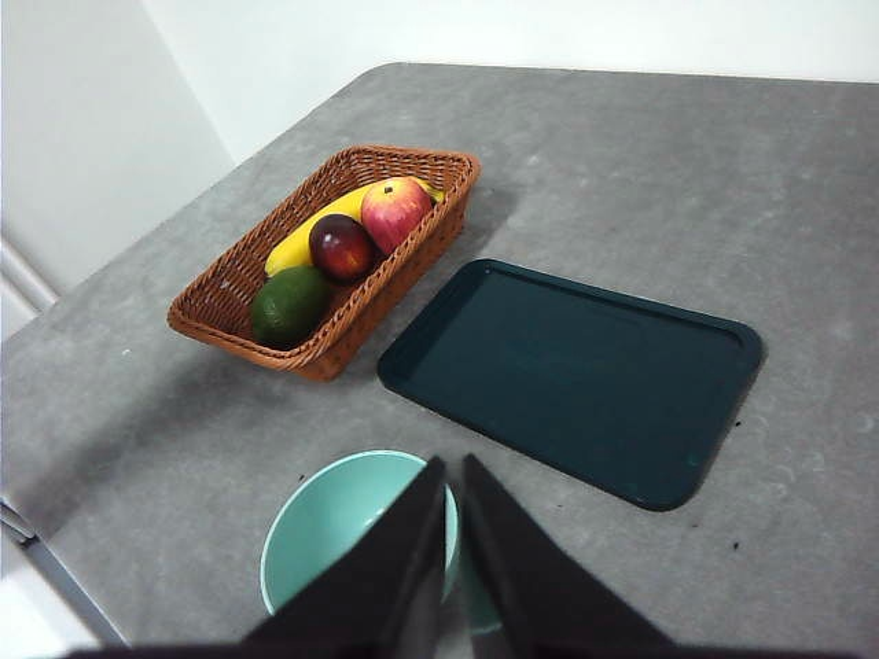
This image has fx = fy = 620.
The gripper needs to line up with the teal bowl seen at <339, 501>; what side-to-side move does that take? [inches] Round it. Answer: That's 3 inches left.
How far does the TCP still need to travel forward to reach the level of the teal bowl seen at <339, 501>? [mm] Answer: 228 millimetres in the pointing direction.
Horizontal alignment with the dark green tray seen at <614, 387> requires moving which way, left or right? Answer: Right, as far as I can tell.
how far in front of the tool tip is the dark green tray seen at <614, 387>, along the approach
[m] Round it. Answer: 0.30 metres along the approach axis.
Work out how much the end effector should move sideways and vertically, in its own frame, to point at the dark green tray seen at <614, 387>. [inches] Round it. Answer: It's 5 inches right and 5 inches down.
